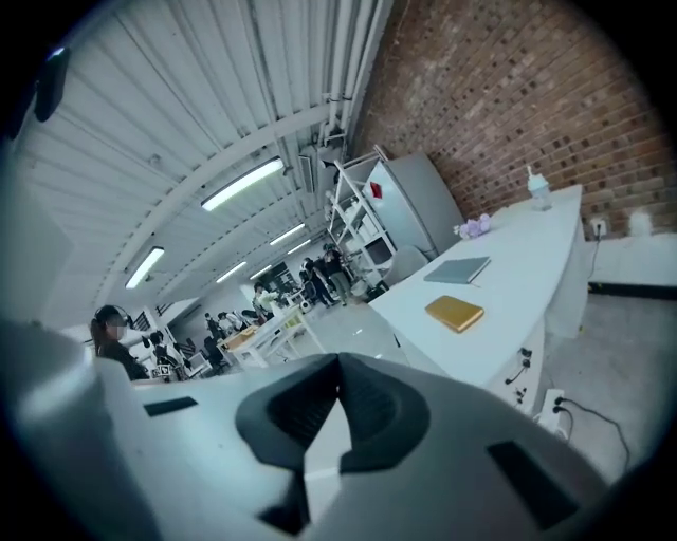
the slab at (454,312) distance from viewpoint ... 0.33 m.
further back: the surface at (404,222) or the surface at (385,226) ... The surface at (385,226).
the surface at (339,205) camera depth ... 2.67 m.
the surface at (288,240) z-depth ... 4.60 m.
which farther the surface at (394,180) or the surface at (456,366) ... The surface at (394,180).
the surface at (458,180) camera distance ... 1.16 m.
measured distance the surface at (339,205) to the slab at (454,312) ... 2.68 m.
